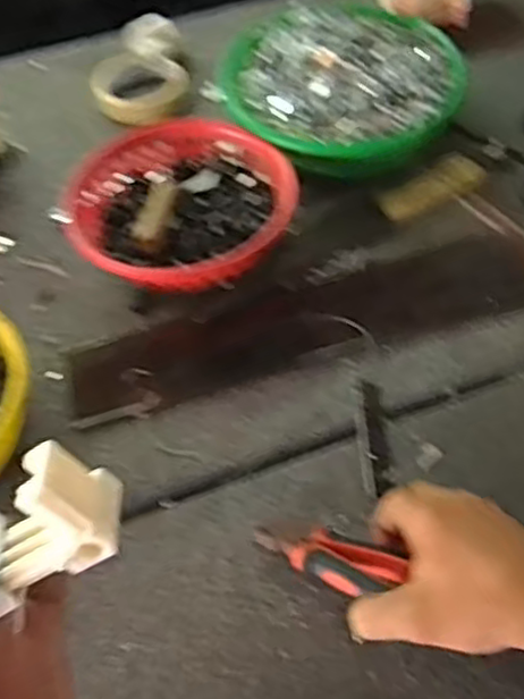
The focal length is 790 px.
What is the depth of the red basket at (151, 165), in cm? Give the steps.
Endpoints: (61, 206), (298, 206)
Actual size ≈ 21.4 cm
Size in the image = 298 − 61 = 237 px
Depth = focal length × actual size ÷ size in the image = 790 × 21.4 ÷ 237 = 71.3 cm
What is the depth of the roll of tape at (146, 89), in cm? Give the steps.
Endpoints: (89, 89), (191, 89)
Actual size ≈ 11.4 cm
Size in the image = 191 − 89 = 102 px
Depth = focal length × actual size ÷ size in the image = 790 × 11.4 ÷ 102 = 88.3 cm
